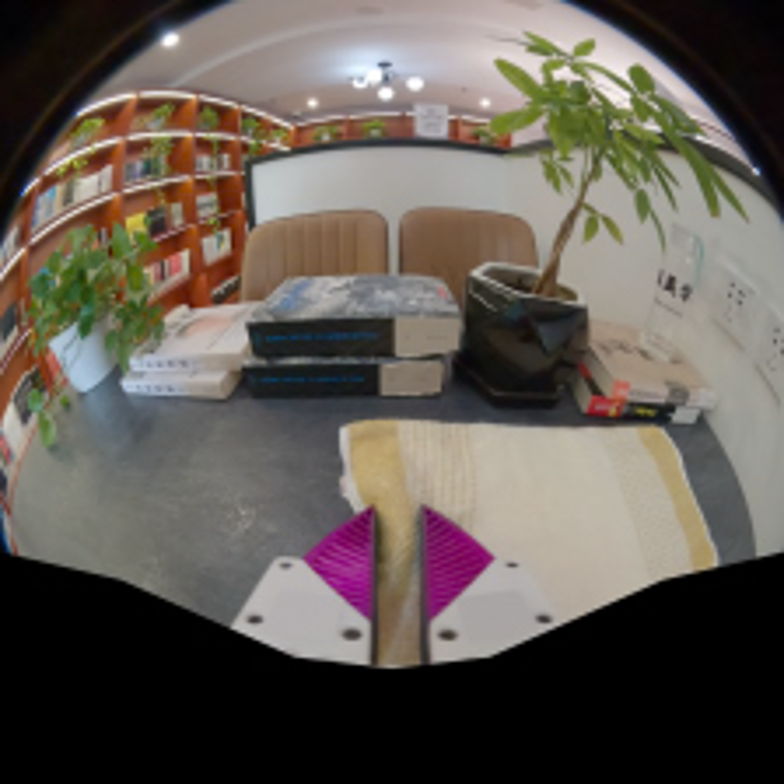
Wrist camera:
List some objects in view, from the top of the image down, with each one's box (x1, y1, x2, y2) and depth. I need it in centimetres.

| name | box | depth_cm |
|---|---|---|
| brown leather chair | [399, 206, 539, 304] | 74.6 |
| brown leather chair | [242, 210, 388, 301] | 71.5 |
| black plant pot | [455, 262, 588, 406] | 25.1 |
| thick black book | [248, 276, 462, 357] | 26.9 |
| white book | [130, 304, 259, 371] | 33.3 |
| thick black book | [242, 357, 448, 399] | 29.6 |
| white book | [122, 371, 242, 399] | 31.2 |

